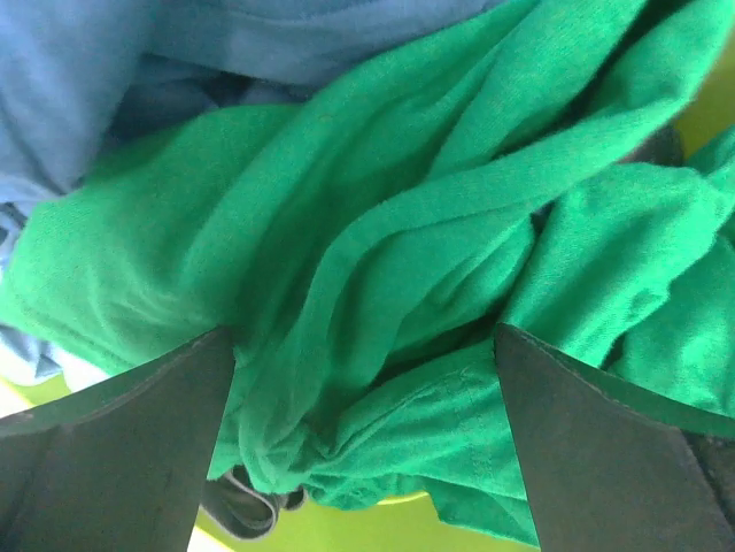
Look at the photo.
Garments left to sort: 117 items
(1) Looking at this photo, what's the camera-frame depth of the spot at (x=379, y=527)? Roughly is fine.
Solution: 22 cm
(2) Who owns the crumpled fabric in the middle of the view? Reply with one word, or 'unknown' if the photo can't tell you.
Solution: Unknown
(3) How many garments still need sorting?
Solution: There are 117 items left to sort.
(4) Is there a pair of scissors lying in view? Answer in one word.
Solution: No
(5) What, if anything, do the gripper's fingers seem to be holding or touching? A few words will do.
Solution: Seemingly touching green fabric
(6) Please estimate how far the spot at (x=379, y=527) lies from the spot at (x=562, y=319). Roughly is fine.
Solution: 14 cm
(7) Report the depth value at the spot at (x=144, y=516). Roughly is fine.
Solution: 9 cm
